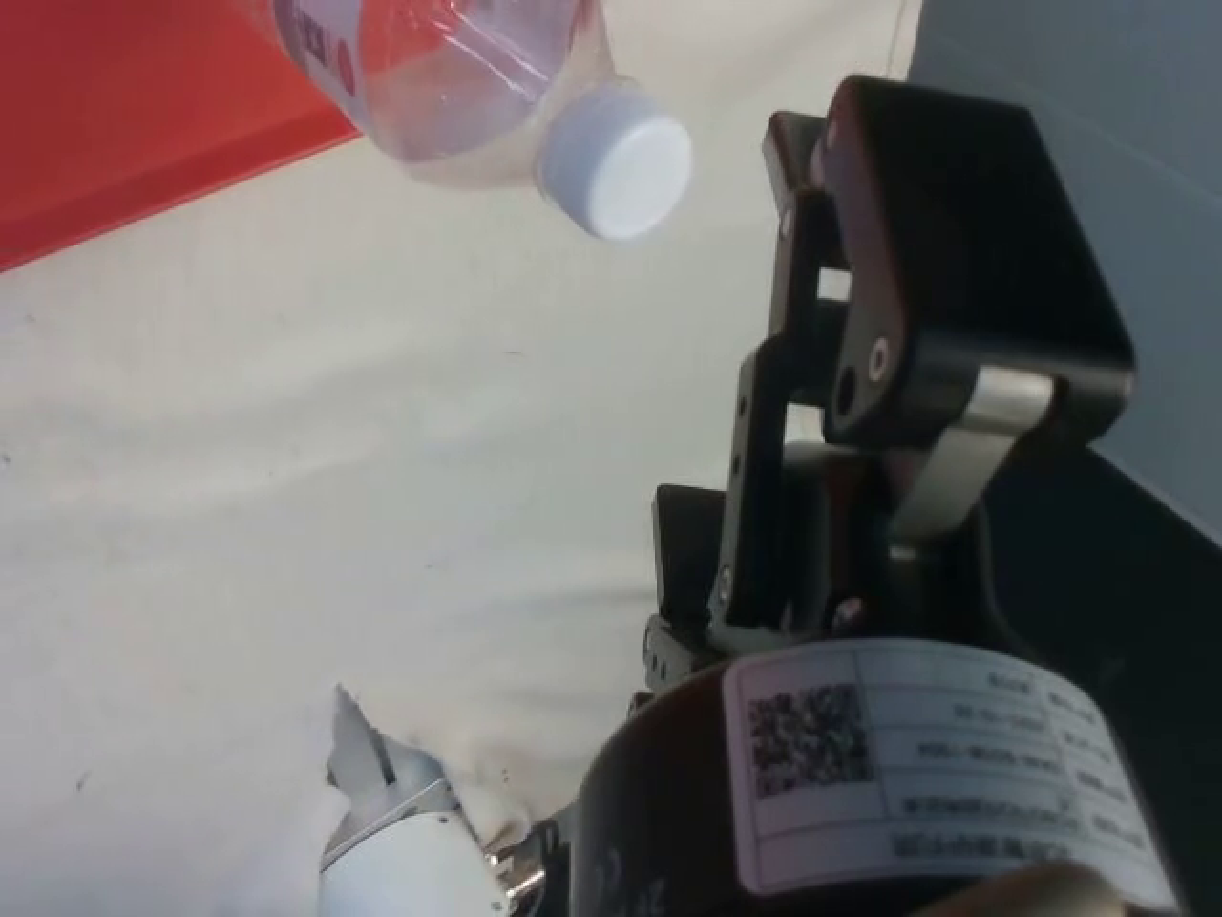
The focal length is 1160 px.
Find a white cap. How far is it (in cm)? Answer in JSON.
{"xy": [617, 153], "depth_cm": 24.7}
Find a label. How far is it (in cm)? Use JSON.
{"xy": [312, 33], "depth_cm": 29.0}
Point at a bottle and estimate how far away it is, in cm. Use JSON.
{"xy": [478, 90], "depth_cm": 26.3}
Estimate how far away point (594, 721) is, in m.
1.03
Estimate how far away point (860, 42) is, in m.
0.64
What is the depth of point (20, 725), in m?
0.59
